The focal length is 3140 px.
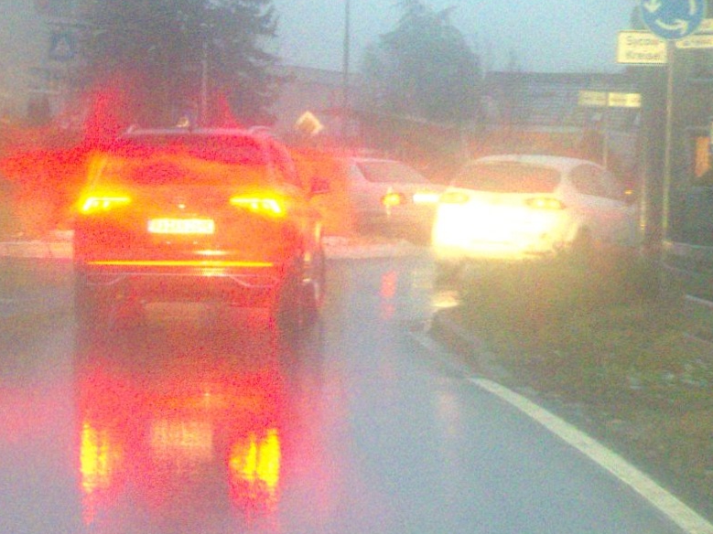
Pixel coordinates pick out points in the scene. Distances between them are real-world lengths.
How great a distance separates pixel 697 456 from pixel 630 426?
1460mm

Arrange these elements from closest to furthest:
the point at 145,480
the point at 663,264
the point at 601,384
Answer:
the point at 601,384, the point at 145,480, the point at 663,264

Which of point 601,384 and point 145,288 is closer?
point 601,384

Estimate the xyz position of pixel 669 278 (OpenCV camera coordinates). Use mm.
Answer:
(2764, 98, 27630)

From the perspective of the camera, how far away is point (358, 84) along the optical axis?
252 feet

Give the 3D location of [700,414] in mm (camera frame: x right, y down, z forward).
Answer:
(2064, 882, 18809)

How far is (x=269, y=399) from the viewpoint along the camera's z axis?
2441 centimetres

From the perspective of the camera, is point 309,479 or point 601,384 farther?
point 309,479

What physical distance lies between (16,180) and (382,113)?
39906 mm

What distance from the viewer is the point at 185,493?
24.5m

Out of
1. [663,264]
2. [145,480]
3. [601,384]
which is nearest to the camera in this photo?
[601,384]

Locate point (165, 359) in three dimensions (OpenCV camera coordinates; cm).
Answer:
(-149, 72, 2446)

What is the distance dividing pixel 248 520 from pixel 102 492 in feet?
3.77

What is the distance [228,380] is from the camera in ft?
80.2

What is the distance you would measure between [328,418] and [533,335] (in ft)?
7.99

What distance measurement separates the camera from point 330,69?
77.0 metres

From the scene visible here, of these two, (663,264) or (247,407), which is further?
(663,264)

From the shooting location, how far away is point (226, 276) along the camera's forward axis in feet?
79.9

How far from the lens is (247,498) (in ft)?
80.2

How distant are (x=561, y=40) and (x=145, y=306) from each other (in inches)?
208

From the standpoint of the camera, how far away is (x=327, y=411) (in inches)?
956

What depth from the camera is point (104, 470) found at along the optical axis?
80.2ft

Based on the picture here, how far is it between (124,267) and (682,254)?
5650mm
